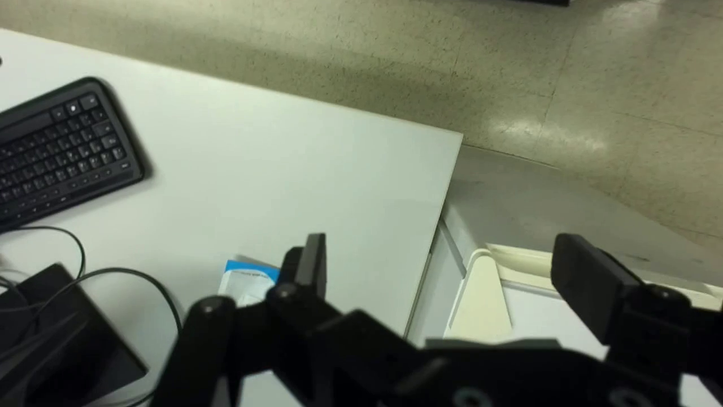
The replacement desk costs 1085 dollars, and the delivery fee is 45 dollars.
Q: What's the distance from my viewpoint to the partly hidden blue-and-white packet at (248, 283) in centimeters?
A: Approximately 70.3 centimetres.
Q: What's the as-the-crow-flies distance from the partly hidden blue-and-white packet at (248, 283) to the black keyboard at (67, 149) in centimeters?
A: Approximately 34.3 centimetres.
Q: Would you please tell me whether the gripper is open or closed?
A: The gripper is open, with its two fingers spread apart.
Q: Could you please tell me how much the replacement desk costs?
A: The replacement desk costs 1085 dollars.
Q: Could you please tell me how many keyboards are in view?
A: One keyboard
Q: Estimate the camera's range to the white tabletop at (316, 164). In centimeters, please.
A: Approximately 65.2 centimetres.
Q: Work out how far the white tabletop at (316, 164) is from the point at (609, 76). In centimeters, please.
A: Approximately 119.3 centimetres.
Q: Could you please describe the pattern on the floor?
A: Fine speckles
